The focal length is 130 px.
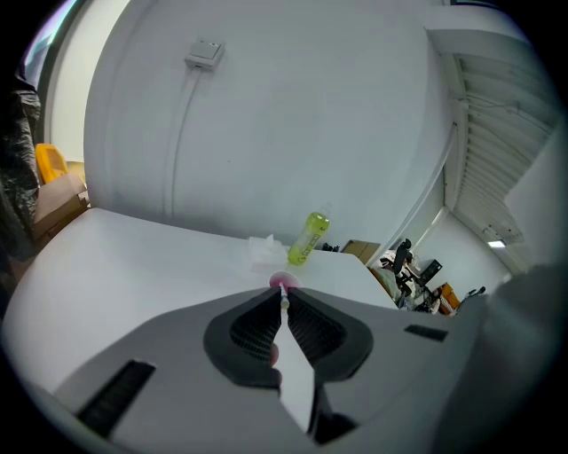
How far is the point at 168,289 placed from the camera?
8.15 inches

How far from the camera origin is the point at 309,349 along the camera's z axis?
6.9 centimetres

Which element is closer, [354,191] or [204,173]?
[204,173]

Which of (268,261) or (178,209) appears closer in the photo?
(268,261)

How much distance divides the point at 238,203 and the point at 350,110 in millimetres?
558

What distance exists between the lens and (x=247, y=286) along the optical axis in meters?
0.298

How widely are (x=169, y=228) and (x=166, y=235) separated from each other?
0.029 metres

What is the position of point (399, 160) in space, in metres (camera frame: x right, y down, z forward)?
(0.745, -0.426, 0.660)

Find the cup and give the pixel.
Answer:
(282, 285)

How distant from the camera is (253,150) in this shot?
1.247ft

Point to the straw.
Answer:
[284, 302]

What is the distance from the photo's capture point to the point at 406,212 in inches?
47.47

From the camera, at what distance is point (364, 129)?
0.451 m

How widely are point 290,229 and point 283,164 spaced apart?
0.303m

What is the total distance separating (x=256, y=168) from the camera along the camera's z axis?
41.9cm

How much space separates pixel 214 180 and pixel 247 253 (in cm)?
25.6

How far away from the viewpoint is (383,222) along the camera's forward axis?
1.033 metres

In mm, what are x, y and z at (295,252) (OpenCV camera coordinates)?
(34, 80, 404)

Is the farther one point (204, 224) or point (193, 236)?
point (204, 224)
